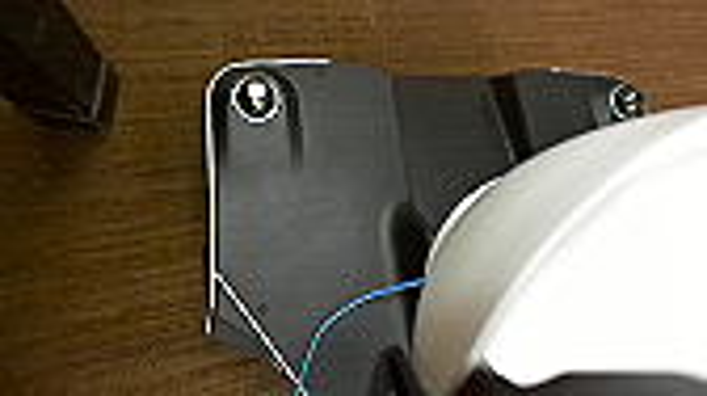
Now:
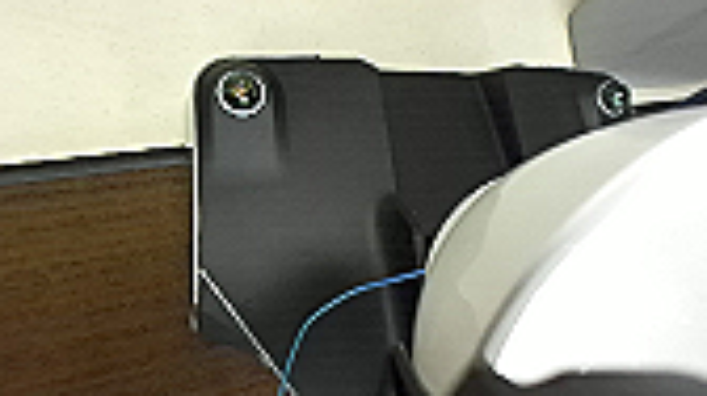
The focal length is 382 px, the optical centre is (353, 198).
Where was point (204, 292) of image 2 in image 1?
[220, 297]
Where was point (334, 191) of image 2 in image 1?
[348, 195]
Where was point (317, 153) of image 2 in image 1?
[331, 157]
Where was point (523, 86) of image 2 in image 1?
[535, 89]
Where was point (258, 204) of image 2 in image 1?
[273, 208]
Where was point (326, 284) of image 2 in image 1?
[341, 287]
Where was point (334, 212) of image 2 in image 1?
[348, 216]
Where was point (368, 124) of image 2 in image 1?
[381, 127]
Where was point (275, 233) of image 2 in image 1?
[290, 237]
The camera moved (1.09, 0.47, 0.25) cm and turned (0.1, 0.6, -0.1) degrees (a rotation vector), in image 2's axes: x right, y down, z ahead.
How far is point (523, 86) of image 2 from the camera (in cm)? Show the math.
Same point in image 1: (535, 89)
Lens distortion: small
With the camera's turn undone = (535, 89) rotated by (-0.1, -0.6, 0.1) degrees = (530, 91)
Parallax in x = 530 - 523 = 7 px, too small to triangulate
Depth ≈ 55.7 cm
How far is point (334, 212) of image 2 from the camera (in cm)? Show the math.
Same point in image 1: (348, 216)
Lens distortion: small
With the camera's turn undone = (348, 216) rotated by (-0.1, -0.6, 0.1) degrees = (344, 217)
Parallax in x = 344 - 334 = 10 px
Pixels from centre = 344 - 353 = -9 px
Depth = (focal length · move right - pixels from centre · move ahead) / parallax = (382 · 1.09 - (-9) · 0.25) / 10 = (416.38 - (-2.25)) / 10 = 418.63 / 10 = 41.9 cm
